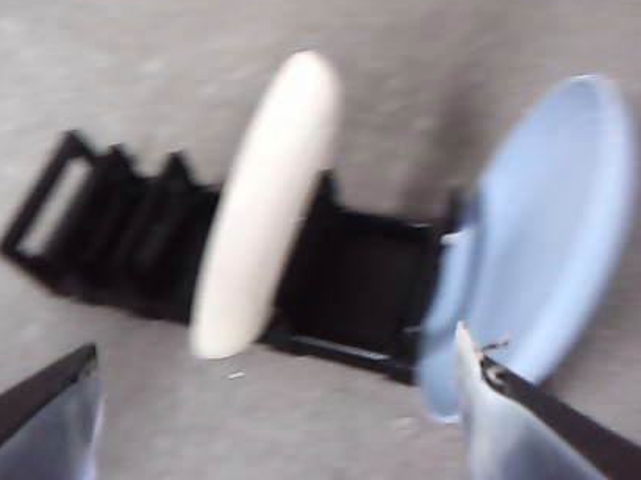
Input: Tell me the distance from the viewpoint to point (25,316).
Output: 57.8 cm
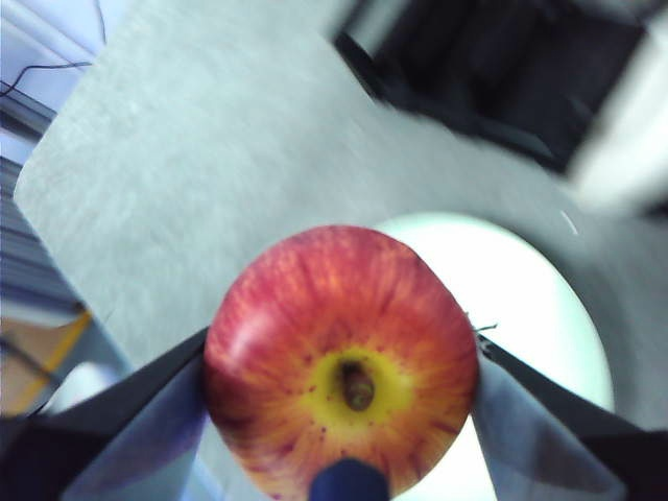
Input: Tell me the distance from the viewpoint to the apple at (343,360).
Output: 10.0 cm
